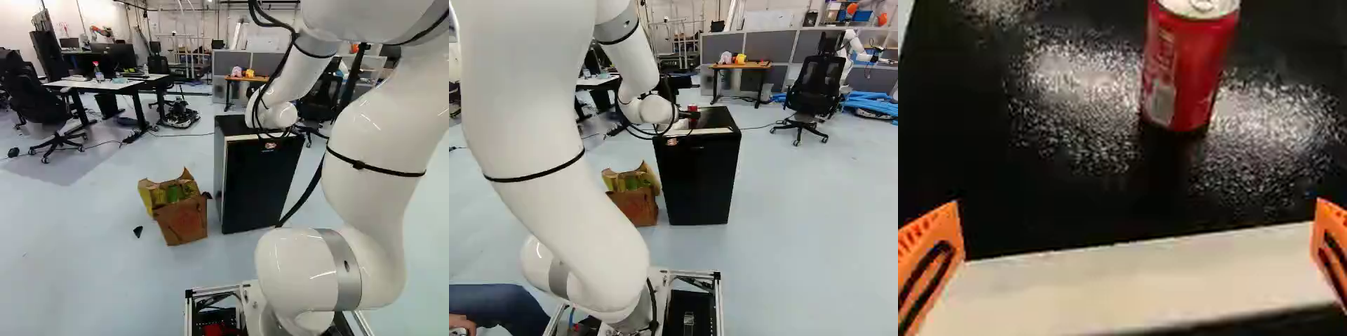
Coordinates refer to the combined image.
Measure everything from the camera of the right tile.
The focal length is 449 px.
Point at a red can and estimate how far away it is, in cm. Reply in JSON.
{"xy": [1189, 49], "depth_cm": 27.8}
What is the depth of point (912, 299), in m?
0.145
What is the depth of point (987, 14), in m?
0.421
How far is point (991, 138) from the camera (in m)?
0.322
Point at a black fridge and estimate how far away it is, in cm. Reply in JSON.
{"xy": [1006, 108], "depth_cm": 34.2}
